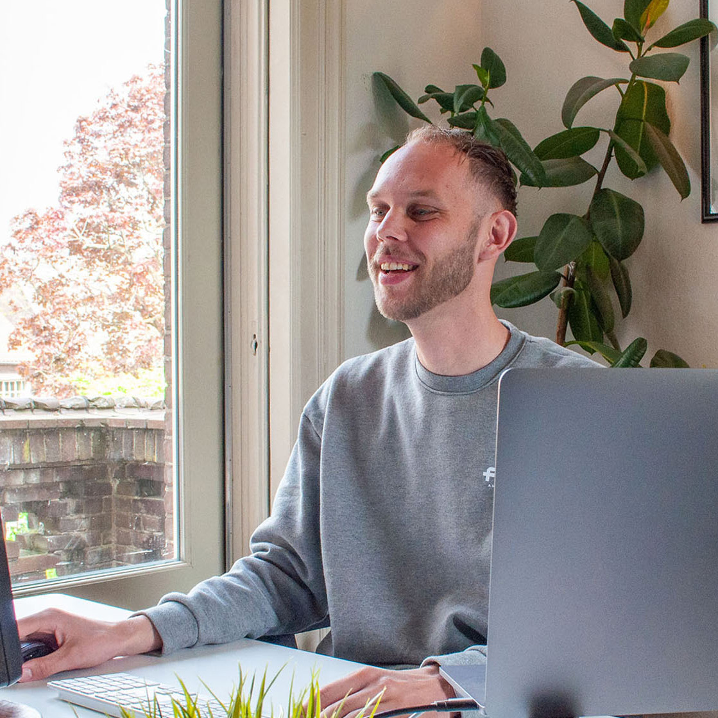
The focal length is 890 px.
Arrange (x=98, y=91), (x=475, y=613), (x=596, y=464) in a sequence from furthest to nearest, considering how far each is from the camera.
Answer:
(x=98, y=91)
(x=475, y=613)
(x=596, y=464)

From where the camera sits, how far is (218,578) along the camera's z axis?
1.33 metres

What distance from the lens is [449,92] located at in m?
2.52

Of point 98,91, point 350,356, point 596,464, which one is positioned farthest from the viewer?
point 350,356

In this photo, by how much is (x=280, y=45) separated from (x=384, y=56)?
37 centimetres

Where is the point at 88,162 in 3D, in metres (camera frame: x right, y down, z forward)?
(-0.55, -0.40, 1.83)

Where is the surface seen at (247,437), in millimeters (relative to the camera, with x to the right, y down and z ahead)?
(-259, 182, 2067)

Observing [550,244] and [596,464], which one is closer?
[596,464]

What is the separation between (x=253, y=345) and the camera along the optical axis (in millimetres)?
2066

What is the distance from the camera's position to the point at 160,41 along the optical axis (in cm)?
200

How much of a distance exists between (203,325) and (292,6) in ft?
2.51

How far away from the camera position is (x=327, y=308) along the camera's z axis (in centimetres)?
214

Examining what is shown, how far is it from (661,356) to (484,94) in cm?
79

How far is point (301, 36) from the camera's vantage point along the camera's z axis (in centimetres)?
207

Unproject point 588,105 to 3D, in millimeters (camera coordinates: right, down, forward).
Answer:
(641, -709, 2482)

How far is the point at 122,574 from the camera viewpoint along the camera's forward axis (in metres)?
1.84

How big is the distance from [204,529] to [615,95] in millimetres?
1592

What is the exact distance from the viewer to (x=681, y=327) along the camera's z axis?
2320mm

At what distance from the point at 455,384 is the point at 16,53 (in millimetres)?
1054

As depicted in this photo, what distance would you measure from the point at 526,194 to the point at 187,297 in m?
1.13

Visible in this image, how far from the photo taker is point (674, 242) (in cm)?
233

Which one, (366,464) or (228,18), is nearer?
(366,464)

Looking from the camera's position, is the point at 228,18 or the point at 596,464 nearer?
the point at 596,464
